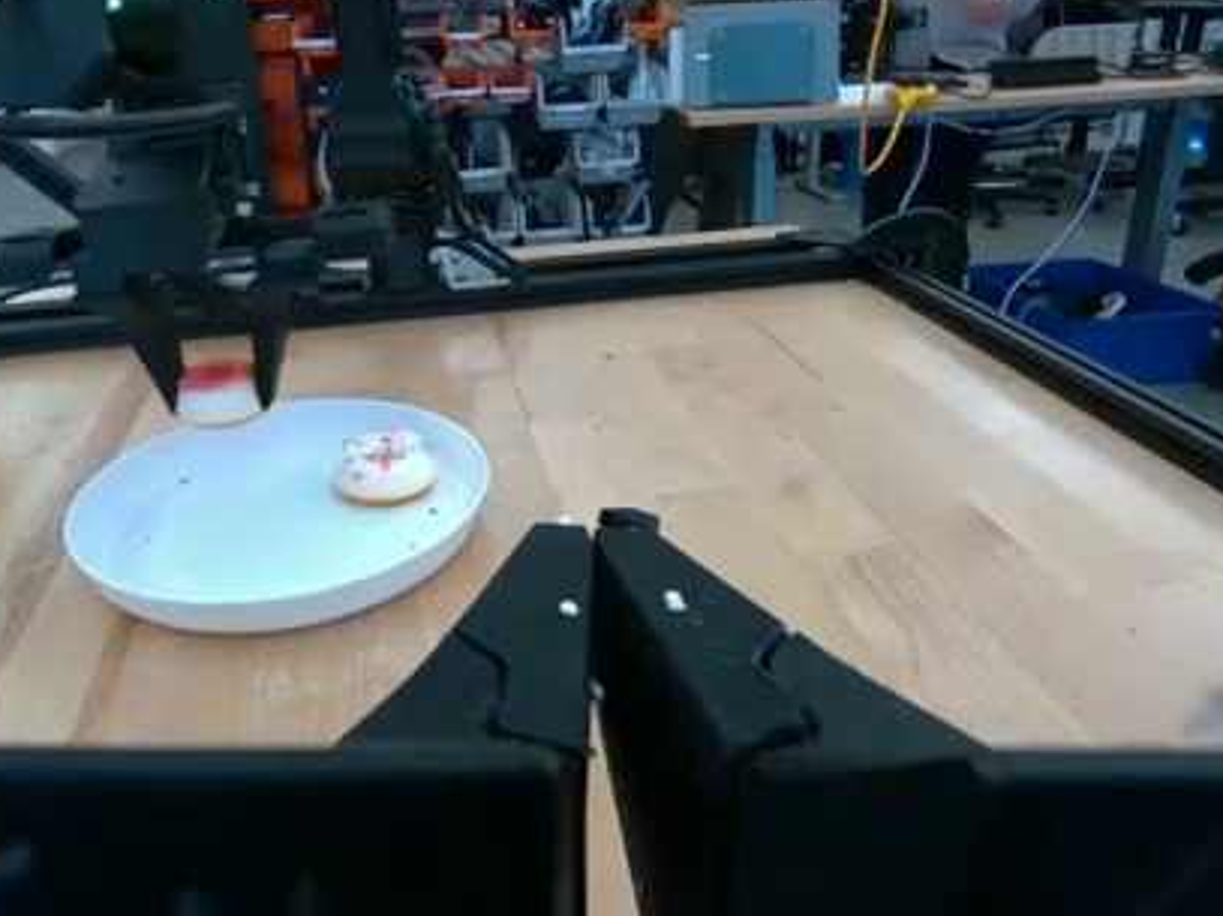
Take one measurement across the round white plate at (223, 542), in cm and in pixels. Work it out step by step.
Physical size ≈ 18.7 cm
Opposite edges: (82, 571), (489, 463)
Size in pixels = √((489 - 82)² + (571 - 463)²) = 421 px
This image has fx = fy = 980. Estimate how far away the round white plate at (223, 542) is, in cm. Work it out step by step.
Depth = focal length × physical size / size in pixels = 980 × 18.7 / 421 = 43.5 cm
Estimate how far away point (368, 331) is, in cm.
73.5
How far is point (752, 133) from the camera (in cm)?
242.0
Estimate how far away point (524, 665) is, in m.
0.069
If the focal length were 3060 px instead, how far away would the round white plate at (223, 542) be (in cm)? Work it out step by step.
Depth = focal length × physical size / size in pixels = 3060 × 18.7 / 421 = 135.9 cm
